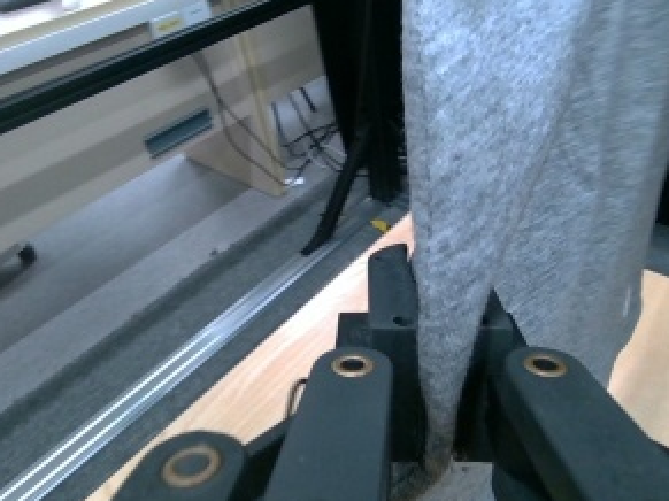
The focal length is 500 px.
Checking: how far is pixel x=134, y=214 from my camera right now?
180.6 centimeters
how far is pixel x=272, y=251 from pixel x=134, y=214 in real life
58.4 centimeters
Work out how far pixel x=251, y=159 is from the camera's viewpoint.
170.6 centimeters
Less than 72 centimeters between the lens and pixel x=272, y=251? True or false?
false
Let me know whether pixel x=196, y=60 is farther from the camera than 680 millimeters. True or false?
true
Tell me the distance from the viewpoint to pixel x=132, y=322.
140.6 centimeters
